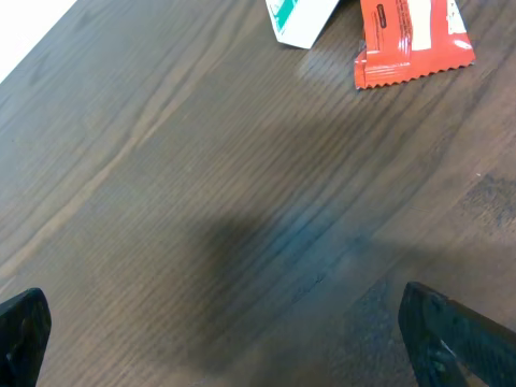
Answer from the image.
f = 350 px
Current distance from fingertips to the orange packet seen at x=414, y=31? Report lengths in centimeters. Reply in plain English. The Euclidean distance from the gripper fingertips to the orange packet seen at x=414, y=31 is 16.0 cm.
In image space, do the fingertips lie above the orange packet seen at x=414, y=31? No.
